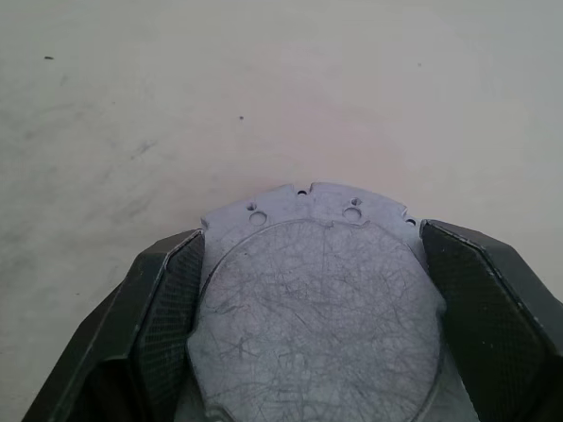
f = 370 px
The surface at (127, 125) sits 16.6 cm from the camera.
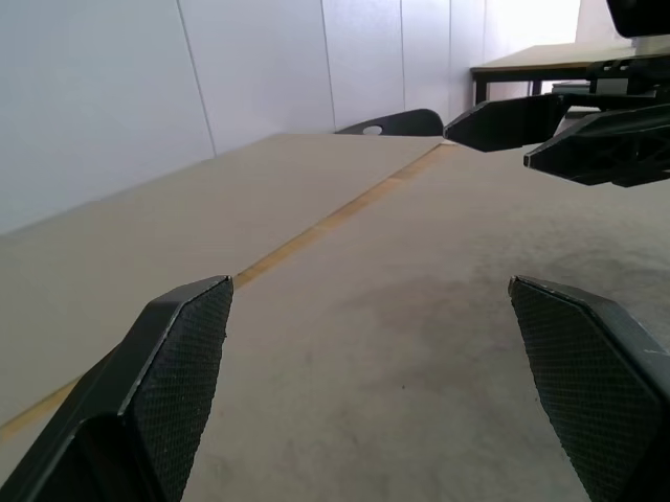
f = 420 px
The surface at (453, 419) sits 17.3 cm from the camera.
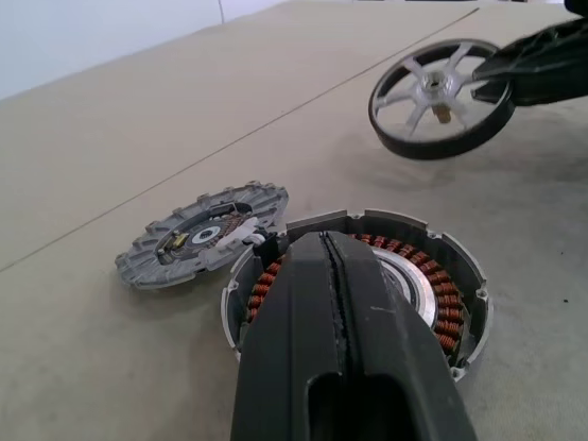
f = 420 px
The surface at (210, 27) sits 70.0 cm from the camera.
